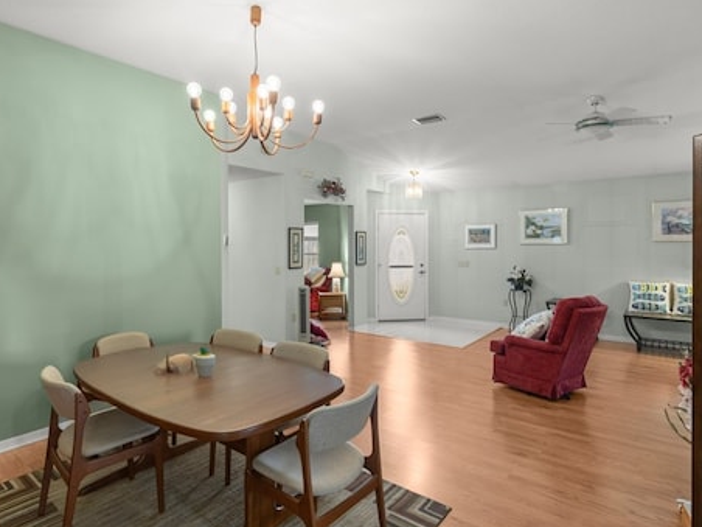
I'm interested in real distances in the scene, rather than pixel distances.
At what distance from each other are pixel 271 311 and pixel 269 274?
0.47m

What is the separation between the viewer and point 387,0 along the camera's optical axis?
91.4 inches

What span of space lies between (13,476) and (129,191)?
1951mm

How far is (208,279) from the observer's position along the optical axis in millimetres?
3825

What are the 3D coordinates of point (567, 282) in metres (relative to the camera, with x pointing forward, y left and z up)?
(7.34, -3.58, -0.29)

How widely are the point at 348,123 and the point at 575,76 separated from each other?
2.17 meters

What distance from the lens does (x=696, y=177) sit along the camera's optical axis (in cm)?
179

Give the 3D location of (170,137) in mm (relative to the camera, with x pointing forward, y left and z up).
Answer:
(3474, 1503, 1044)

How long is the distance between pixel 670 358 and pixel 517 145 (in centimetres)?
332

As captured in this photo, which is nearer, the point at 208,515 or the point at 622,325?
the point at 208,515

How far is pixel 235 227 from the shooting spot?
18.6 ft

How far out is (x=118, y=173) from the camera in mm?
3155

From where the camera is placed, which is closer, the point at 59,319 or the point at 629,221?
the point at 59,319

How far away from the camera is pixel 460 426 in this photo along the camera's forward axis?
3.37m

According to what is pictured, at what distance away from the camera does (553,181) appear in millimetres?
7227

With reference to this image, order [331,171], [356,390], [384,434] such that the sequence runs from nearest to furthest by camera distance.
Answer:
[384,434], [356,390], [331,171]

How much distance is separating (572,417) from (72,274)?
3979 mm

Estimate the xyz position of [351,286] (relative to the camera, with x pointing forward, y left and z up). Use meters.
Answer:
(7.24, 0.01, -0.38)

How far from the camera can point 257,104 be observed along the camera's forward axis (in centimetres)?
231

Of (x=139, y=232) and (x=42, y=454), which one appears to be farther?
(x=139, y=232)

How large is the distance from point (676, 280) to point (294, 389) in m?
6.65

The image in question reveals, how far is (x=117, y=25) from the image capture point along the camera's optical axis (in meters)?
2.59

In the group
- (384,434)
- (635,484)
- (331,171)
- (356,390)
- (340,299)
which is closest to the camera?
(635,484)
